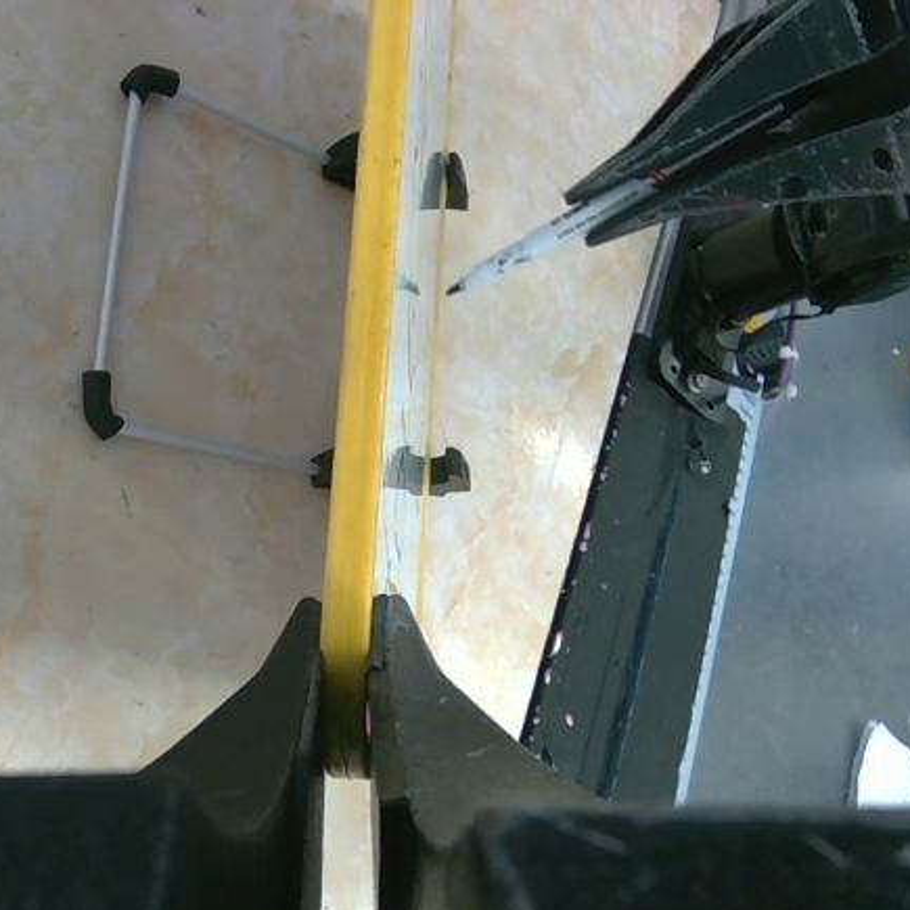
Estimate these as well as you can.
Question: How close are the fingertips to the marker, distance-wise?
Answer: 8.8 inches

